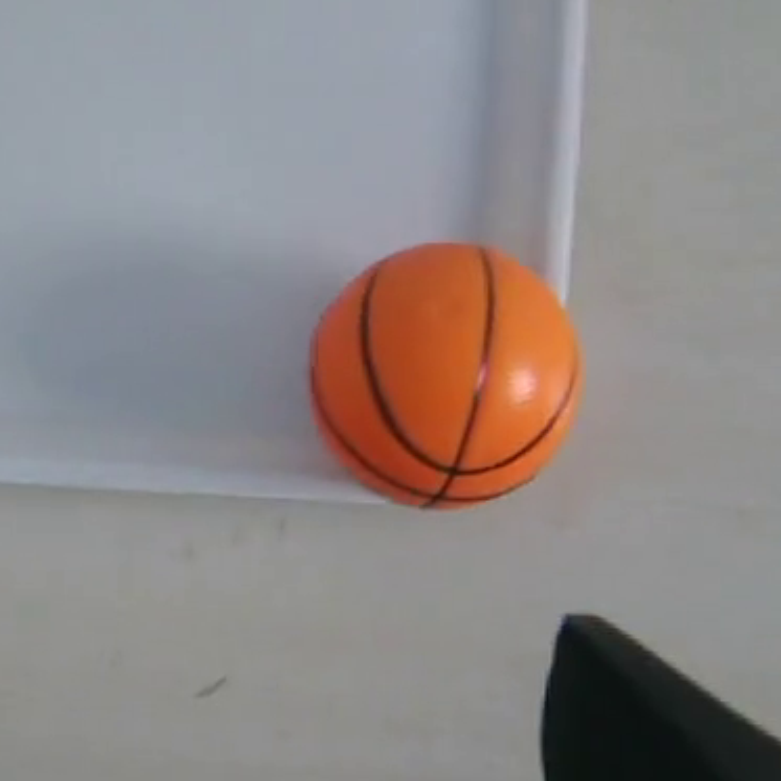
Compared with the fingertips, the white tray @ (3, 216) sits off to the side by 2.7 inches left.
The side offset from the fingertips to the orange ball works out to 1.5 inches right.
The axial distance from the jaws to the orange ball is 3.8 inches.
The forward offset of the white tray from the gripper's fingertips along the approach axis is 7.5 inches.
